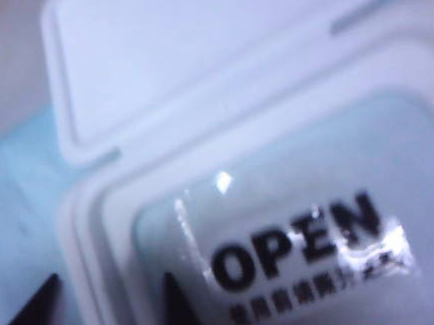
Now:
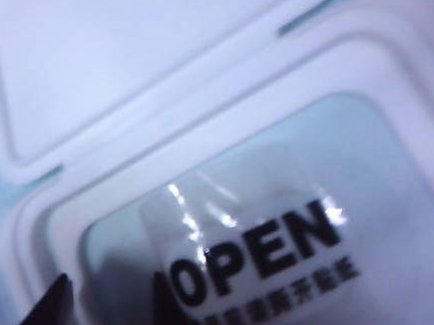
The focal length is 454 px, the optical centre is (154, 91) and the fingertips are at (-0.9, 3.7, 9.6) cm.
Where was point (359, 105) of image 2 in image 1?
[408, 104]
